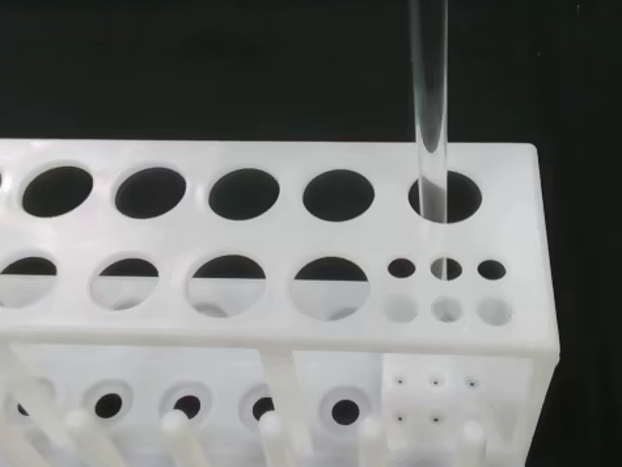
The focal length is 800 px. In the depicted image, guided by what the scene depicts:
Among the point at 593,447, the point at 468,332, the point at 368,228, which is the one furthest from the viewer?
the point at 593,447

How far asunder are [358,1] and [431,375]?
227 millimetres

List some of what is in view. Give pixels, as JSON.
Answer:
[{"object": "clear glass rod", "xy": [430, 76]}]

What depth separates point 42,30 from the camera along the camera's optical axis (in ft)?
1.40

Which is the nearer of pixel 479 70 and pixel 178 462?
pixel 178 462

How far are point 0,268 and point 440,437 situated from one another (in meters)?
0.14

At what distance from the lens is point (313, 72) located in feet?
1.29

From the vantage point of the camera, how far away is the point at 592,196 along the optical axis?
0.34 m

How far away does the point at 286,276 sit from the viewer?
0.723 feet

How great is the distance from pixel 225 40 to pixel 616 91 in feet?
0.64

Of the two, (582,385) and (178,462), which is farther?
(582,385)

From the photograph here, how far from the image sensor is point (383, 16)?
414mm

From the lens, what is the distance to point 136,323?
216 mm

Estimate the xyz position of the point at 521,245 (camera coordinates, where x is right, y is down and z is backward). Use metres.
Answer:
(0.058, 0.003, -0.219)

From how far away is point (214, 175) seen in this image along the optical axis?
0.806ft

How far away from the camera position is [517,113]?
1.201 ft

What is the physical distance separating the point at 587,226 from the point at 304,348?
0.17 meters

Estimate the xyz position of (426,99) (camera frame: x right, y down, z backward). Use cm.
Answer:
(2.7, -3.1, -18.5)
